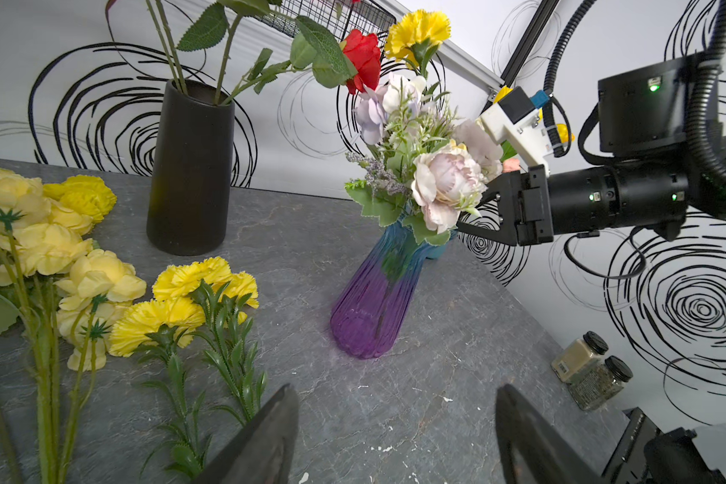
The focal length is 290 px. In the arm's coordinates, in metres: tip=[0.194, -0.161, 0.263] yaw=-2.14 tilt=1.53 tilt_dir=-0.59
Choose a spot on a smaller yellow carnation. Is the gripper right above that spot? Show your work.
Smaller yellow carnation: at (177, 312)
Spot straight below the gripper: below the image
Offset right in the image ≈ -0.152 m
Offset up in the image ≈ 0.164 m
Image right, in the arm's axes = (cos(yaw), sin(yaw)) = (cos(-2.14), sin(-2.14)) = (-0.539, -0.842)
Image up, in the arm's axes = (-sin(yaw), cos(yaw)) = (0.842, -0.539)
Move = offset right × image right + offset up × image up = -0.152 × (-0.539, -0.842) + 0.164 × (0.842, -0.539) = (0.220, 0.040) m
Goal = tip + move = (0.194, -0.161) + (0.220, 0.040) = (0.414, -0.121) m
Length of the move = √(0.220² + 0.040²) = 0.224 m
Lined up (within 0.02 m)? 0.224 ≥ 0.02, so no
